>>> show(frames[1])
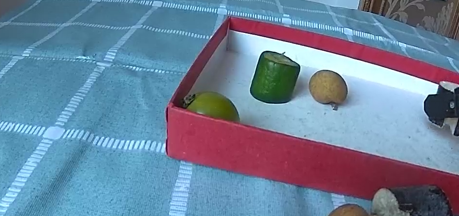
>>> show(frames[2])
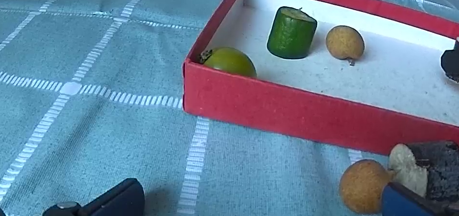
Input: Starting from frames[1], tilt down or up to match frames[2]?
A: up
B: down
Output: B
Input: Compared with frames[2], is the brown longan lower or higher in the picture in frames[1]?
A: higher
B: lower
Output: B
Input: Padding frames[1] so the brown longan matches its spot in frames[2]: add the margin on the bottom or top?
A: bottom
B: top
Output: A
